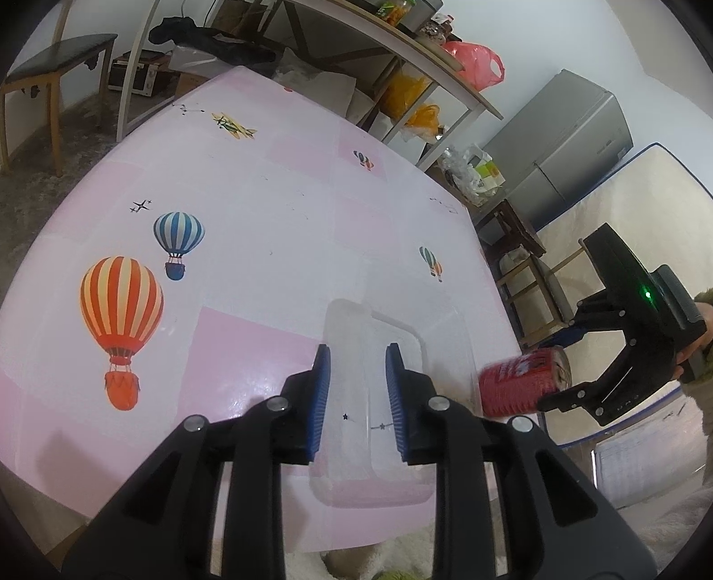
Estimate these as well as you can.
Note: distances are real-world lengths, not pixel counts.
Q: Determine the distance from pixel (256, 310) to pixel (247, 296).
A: 1.2 centimeters
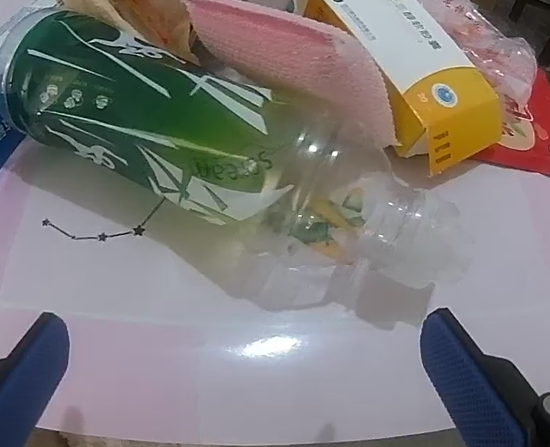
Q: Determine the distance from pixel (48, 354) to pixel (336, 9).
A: 27.6 centimeters
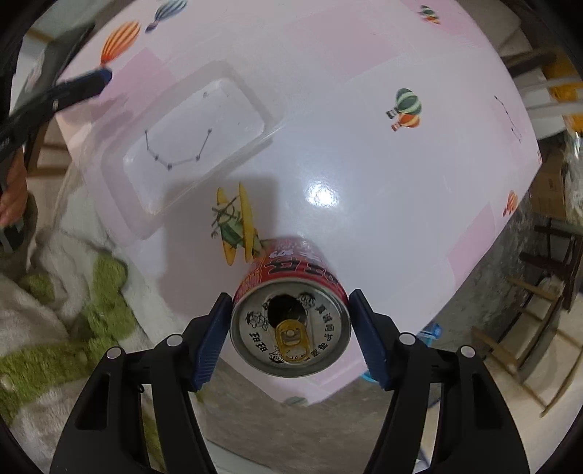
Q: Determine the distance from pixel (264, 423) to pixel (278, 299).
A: 117.6 centimeters
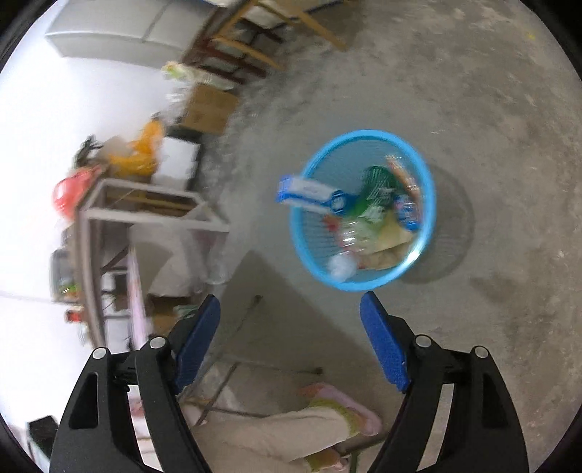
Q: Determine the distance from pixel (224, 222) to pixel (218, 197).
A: 18.9 centimeters
